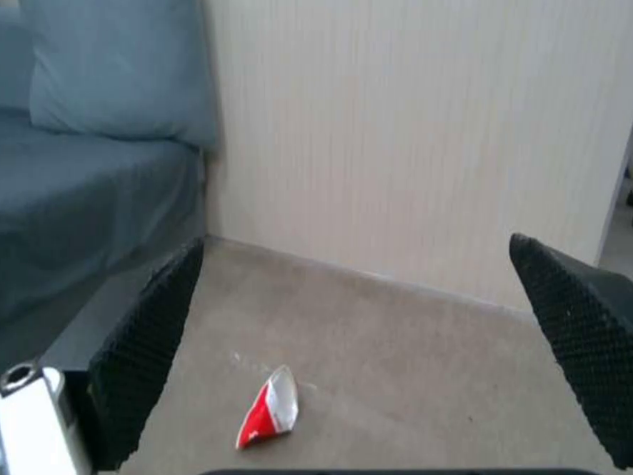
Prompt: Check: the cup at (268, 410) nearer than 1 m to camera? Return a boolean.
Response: True

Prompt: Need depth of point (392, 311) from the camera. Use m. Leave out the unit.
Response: 1.011

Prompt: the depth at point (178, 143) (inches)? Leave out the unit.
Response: 43.7

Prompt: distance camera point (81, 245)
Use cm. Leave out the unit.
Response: 81.4

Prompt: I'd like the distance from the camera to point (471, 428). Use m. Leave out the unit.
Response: 0.696

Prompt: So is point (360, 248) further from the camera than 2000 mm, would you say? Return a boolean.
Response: False

